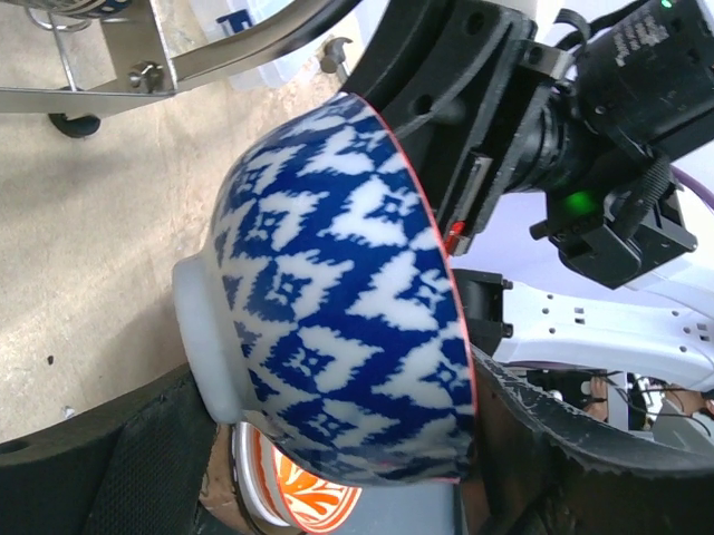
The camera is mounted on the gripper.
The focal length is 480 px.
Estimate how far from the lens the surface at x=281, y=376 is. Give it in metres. 0.097 m.
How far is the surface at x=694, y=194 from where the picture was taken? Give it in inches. 12.1 in.
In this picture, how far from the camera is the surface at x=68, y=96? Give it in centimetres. 16.5 cm.
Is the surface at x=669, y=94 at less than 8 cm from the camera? Nope.
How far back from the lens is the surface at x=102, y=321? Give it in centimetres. 24.2 cm.
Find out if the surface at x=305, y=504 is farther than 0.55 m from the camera Nope.
